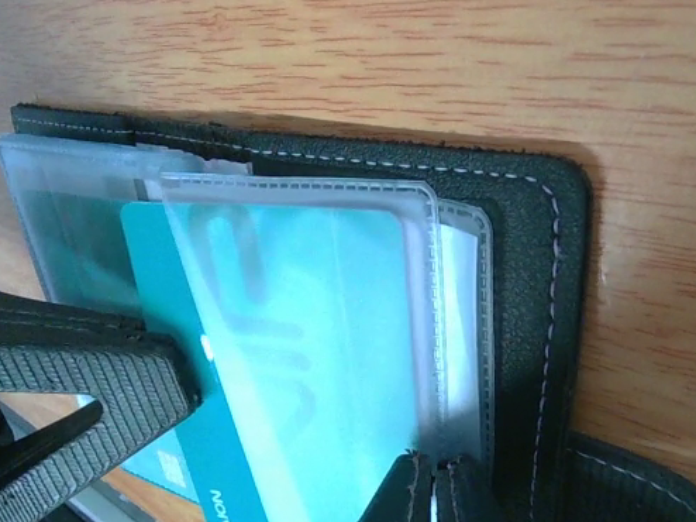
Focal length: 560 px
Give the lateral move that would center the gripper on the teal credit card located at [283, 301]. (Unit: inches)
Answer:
1.0 inches left.
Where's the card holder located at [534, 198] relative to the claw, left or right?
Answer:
Right.
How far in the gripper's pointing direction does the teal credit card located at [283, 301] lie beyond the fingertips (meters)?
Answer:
Around 0.012 meters to go.
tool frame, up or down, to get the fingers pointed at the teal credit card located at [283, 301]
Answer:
The gripper should go up.
